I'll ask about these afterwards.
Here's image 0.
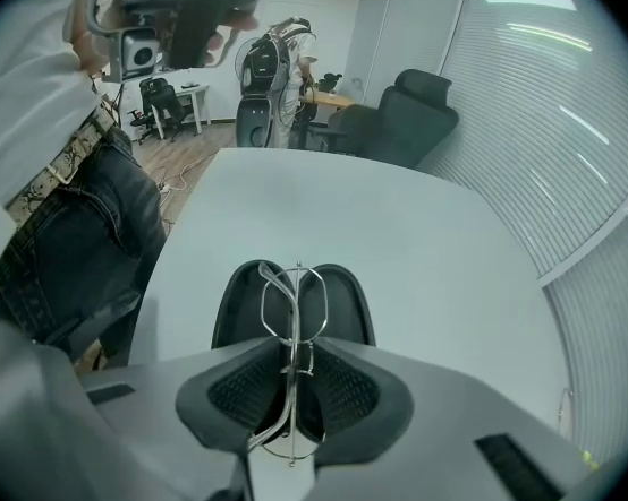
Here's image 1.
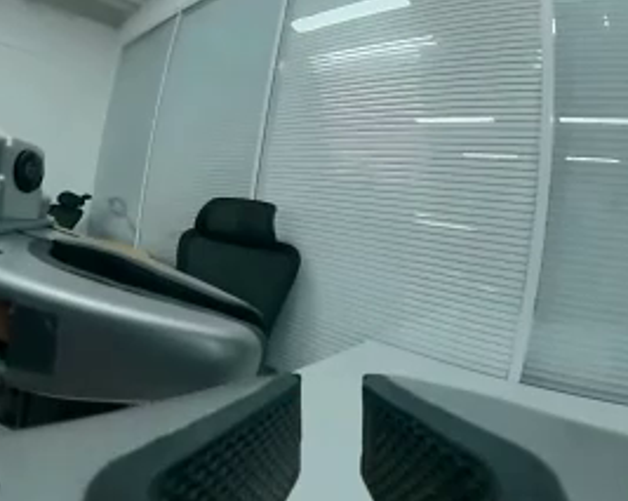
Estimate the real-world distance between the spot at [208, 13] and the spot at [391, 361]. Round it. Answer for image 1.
1.96 m

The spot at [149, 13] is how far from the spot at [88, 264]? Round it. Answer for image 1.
2.89 m

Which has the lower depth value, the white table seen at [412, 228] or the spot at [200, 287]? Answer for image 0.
The spot at [200, 287]

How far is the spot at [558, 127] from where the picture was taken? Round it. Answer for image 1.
0.74 m

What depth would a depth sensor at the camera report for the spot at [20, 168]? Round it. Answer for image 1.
0.13 m

